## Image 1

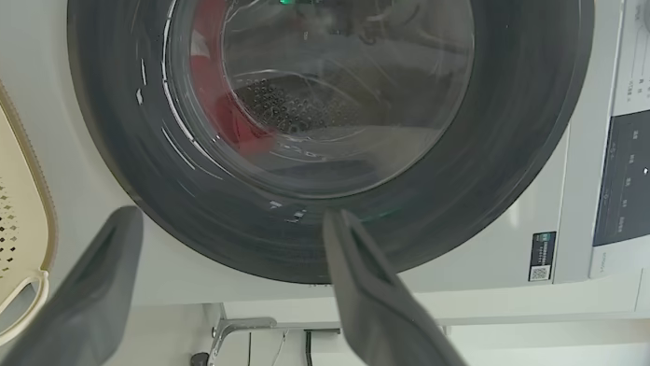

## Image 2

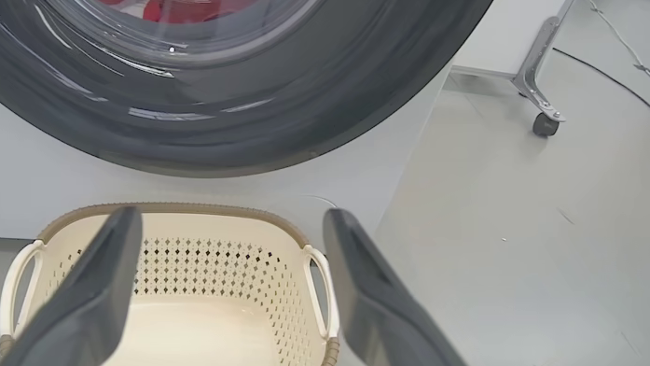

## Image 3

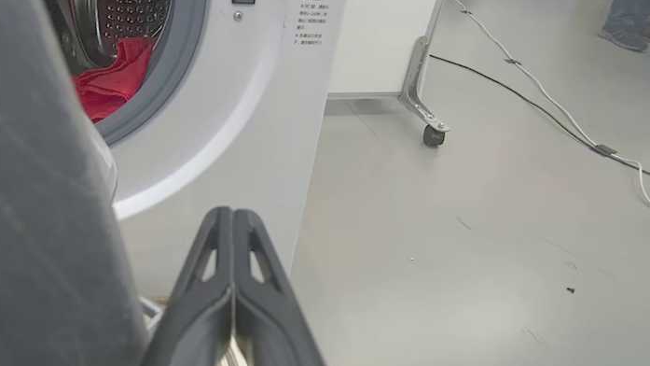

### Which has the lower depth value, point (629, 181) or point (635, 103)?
point (629, 181)

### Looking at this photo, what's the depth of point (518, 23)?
2.466 m

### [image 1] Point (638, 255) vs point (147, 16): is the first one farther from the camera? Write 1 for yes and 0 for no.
1

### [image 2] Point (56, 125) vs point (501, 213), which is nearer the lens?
point (56, 125)

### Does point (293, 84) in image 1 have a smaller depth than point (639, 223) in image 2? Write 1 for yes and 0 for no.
1

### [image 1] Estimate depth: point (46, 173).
0.475 m

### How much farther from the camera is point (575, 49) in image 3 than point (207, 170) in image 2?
1.862 m

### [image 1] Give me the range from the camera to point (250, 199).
0.507 m

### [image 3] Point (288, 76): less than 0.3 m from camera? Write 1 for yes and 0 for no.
0

